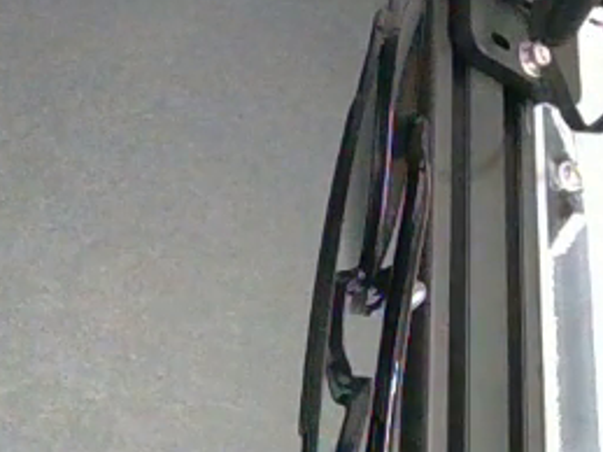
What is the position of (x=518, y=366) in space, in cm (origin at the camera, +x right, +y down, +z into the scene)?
(7.5, 4.8, 35.9)

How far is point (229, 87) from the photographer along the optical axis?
30.6 cm

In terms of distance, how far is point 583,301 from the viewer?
15.38 inches

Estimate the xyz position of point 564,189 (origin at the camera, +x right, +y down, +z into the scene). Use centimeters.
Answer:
(10.5, -1.5, 40.1)

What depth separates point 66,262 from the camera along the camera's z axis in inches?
10.09

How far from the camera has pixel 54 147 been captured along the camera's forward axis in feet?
0.858

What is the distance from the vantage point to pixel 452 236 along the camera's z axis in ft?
1.164

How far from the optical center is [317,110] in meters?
0.329

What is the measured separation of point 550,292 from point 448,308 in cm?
5.6

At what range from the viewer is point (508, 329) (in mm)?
361

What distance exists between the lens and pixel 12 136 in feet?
0.837

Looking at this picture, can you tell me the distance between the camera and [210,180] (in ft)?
0.960

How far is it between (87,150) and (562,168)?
211 mm

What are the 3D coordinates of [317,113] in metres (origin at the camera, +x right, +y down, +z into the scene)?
(0.005, -0.037, 0.328)

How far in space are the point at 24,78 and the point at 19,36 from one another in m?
0.012
